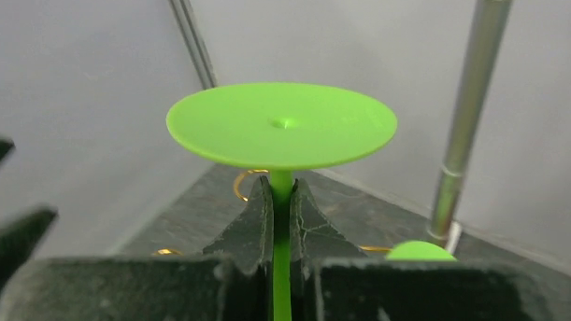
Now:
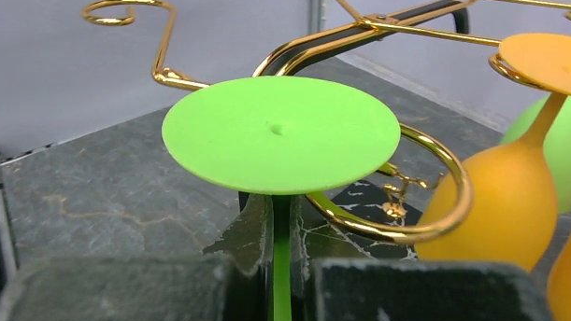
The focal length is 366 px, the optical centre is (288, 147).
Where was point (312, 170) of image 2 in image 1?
moved
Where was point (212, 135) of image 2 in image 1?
moved
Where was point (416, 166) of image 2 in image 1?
hidden
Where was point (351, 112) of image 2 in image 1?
moved
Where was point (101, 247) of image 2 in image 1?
out of view
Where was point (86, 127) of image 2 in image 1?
hidden
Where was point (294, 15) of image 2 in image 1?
hidden
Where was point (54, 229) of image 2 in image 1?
out of view
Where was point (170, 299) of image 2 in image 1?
on the gripper
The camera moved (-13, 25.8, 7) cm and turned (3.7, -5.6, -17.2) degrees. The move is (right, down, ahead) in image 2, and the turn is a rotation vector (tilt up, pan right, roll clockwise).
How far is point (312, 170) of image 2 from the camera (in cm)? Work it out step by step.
In image 1: it moved, so can't triangulate
Depth ≈ 10.0 cm
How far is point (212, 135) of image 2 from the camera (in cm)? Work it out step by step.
In image 1: it moved, so can't triangulate
Depth ≈ 11.2 cm
